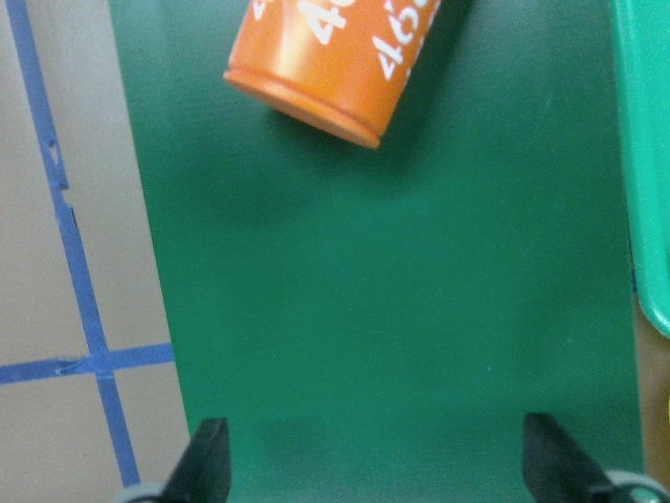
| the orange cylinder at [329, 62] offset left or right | 1.4 centimetres left |
